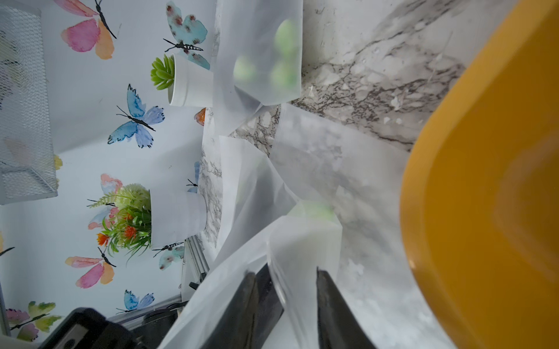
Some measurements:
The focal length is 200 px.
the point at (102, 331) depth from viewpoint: 5.6 inches
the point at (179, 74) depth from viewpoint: 13.8 inches
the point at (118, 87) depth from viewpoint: 17.3 inches
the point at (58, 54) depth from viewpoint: 14.8 inches
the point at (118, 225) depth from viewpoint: 15.2 inches
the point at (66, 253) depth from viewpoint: 19.1 inches
